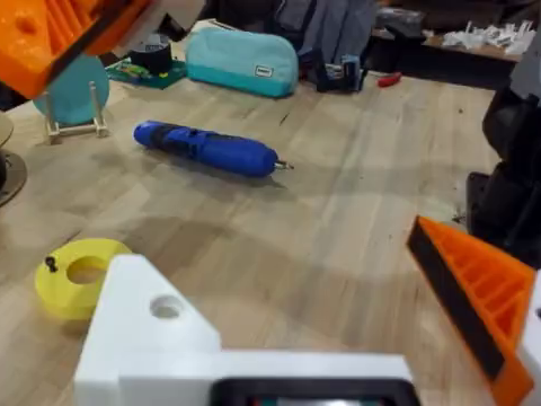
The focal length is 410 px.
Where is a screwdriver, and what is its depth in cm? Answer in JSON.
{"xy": [204, 149], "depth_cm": 53.1}
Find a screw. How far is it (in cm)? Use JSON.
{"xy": [50, 263], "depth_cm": 36.4}
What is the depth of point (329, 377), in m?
0.101
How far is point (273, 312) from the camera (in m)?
0.357
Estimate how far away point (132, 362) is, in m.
0.105
